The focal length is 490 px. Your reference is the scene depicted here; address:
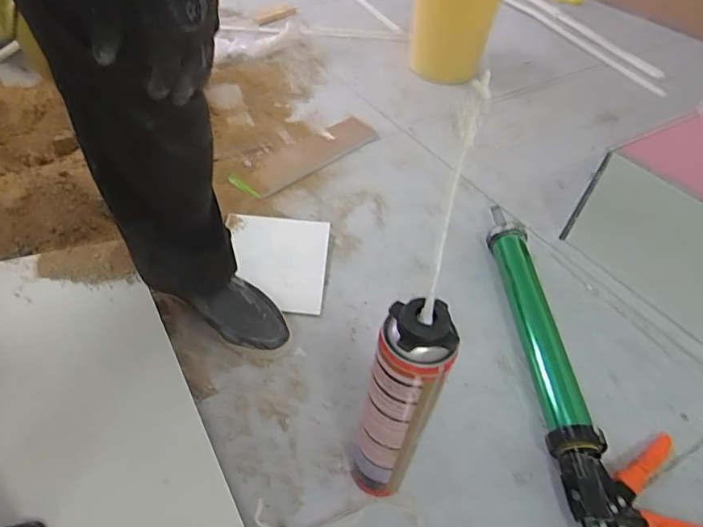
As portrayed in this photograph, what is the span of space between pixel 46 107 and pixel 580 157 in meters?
1.09

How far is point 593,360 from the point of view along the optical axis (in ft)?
2.33

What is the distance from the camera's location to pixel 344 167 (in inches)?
40.39

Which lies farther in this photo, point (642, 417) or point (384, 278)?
point (384, 278)

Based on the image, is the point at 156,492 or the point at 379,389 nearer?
the point at 379,389

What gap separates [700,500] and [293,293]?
21.45 inches

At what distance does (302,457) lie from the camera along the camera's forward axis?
604mm

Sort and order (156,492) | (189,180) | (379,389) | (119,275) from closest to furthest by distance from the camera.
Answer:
(379,389) < (156,492) < (189,180) < (119,275)

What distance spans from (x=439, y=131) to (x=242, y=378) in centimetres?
70.2

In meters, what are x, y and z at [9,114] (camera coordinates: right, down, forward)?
(-0.689, -0.299, 0.926)

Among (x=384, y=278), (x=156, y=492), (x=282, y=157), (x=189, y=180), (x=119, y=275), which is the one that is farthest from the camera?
(x=282, y=157)

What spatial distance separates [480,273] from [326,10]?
1523 millimetres

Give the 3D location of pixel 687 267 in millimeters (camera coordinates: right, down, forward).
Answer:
(445, 6, 724)

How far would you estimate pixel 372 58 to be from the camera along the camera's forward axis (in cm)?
128.7

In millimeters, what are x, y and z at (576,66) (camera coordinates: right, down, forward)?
(574, -512, 1386)

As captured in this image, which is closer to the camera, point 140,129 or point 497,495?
point 140,129

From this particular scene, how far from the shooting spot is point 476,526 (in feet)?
1.84

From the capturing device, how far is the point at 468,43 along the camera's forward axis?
121.4cm

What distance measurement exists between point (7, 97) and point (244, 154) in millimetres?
494

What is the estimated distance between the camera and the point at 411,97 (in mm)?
1174

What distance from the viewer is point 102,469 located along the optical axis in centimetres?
48.2

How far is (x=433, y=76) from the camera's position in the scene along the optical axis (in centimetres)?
125.6

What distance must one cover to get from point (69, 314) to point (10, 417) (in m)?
0.15
